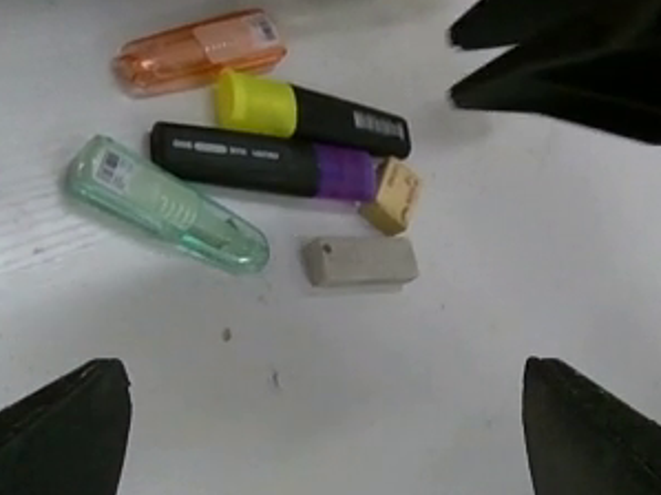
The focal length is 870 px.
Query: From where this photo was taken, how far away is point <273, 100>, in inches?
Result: 15.1
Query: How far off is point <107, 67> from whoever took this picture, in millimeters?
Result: 360
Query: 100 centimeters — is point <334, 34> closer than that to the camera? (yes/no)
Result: Yes
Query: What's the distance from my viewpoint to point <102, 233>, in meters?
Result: 0.330
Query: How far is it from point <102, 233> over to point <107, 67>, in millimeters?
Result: 75
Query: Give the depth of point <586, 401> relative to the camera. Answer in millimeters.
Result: 114
